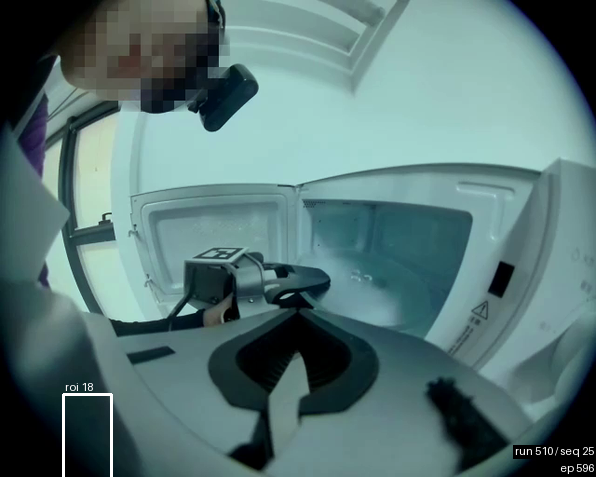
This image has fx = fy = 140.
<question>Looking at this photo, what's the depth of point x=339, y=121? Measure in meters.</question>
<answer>0.53 meters</answer>
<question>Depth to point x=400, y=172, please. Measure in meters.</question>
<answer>0.10 meters</answer>
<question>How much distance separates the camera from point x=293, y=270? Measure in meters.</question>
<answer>0.19 meters</answer>
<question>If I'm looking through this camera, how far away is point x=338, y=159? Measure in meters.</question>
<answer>0.57 meters</answer>
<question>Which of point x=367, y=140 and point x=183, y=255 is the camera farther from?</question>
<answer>Point x=367, y=140</answer>
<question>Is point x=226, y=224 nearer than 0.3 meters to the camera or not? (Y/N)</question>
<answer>Y</answer>
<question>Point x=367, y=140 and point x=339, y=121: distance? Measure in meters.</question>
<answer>0.17 meters</answer>
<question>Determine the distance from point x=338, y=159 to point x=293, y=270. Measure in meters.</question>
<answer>0.59 meters</answer>
